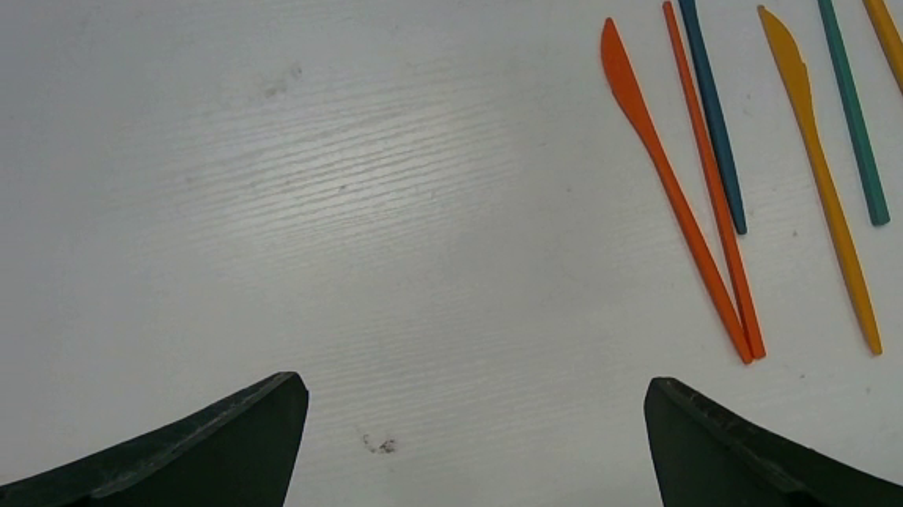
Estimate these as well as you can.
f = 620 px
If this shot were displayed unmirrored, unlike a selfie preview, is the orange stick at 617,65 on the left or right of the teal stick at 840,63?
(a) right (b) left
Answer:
(b) left
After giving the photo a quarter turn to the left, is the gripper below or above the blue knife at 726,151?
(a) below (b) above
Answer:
(a) below
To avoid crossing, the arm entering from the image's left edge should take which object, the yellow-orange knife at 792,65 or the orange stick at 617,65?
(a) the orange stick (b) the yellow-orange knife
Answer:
(a) the orange stick
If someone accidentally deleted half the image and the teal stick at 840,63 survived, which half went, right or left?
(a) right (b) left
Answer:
(b) left
